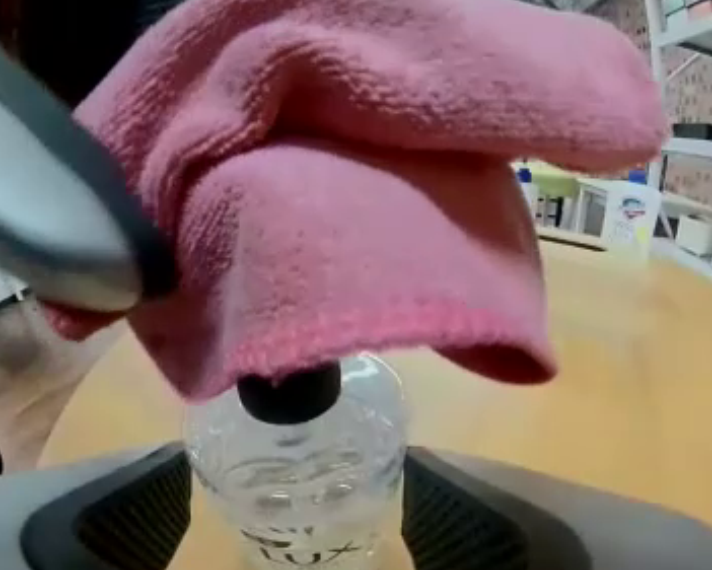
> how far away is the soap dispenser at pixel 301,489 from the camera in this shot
roughly 58 mm
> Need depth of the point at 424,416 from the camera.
roughly 219 mm
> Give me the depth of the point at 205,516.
roughly 139 mm
